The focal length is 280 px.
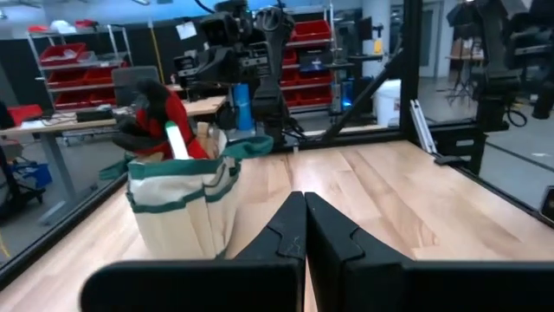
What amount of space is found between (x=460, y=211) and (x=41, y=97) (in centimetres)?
572.6

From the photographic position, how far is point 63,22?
426.7 cm

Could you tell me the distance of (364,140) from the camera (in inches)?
30.25

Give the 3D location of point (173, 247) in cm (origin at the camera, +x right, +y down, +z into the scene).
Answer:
(-12.3, 10.3, 32.3)

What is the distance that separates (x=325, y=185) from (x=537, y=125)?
13.970ft

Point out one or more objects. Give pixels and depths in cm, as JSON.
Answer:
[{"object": "white handle", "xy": [176, 138], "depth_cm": 34.1}]

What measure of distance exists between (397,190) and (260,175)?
28.5 cm

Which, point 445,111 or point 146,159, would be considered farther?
point 445,111

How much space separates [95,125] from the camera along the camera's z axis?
1.956 m

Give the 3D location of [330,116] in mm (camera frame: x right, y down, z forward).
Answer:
(834, -689, 4598)

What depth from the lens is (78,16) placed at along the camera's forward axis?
14.287 ft

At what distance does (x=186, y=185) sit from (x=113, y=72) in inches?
127.75

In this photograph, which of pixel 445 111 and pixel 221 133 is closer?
pixel 221 133

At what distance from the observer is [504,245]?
34.5 cm

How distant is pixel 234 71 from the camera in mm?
478

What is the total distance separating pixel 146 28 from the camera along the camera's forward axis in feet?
14.625

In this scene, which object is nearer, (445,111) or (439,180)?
(439,180)

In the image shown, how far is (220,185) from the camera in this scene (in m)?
0.332
